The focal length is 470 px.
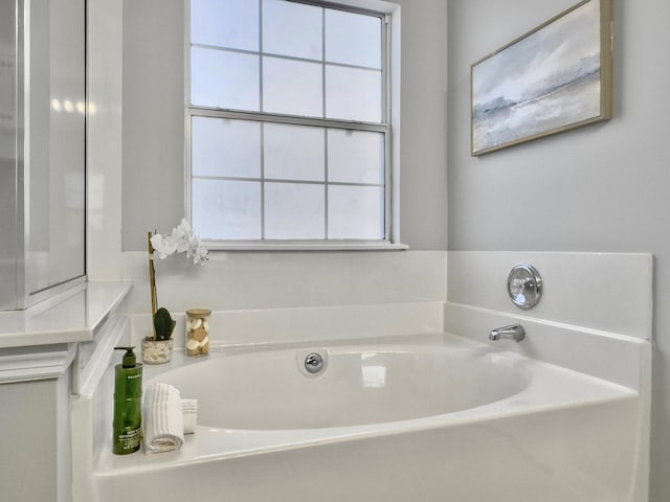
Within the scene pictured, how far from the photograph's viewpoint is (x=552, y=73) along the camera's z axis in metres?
1.72

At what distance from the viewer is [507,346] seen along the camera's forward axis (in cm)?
193

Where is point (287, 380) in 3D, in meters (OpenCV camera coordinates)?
(-0.20, 0.53, 1.91)

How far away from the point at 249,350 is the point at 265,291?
0.28m

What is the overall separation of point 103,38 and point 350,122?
114 centimetres

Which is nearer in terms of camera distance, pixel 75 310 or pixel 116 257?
pixel 75 310

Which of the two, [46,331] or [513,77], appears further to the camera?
[513,77]

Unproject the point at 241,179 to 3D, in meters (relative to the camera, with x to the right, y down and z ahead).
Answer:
(-0.44, -0.34, 2.19)

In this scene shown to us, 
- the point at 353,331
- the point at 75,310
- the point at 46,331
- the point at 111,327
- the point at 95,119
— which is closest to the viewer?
the point at 46,331

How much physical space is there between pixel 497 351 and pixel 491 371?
112mm

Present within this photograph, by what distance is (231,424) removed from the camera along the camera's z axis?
5.88ft

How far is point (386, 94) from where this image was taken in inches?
95.9

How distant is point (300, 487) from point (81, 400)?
0.50 m

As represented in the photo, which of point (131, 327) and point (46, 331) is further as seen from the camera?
point (131, 327)

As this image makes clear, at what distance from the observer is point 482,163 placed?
2162mm

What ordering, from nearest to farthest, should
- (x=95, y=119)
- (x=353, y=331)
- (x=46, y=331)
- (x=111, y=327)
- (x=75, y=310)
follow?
1. (x=46, y=331)
2. (x=75, y=310)
3. (x=111, y=327)
4. (x=95, y=119)
5. (x=353, y=331)

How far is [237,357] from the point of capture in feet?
6.05

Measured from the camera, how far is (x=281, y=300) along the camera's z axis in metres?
2.13

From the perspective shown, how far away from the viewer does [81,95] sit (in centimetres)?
174

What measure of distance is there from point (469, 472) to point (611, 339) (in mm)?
683

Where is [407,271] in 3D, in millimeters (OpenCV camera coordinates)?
(367, 103, 2348)

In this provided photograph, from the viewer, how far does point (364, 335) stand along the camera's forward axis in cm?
225

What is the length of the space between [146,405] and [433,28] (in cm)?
223
